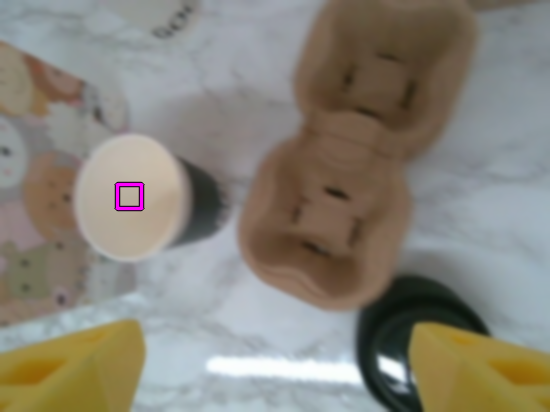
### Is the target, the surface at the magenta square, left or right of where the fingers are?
Left

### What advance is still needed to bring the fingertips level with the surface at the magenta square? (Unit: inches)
6 inches

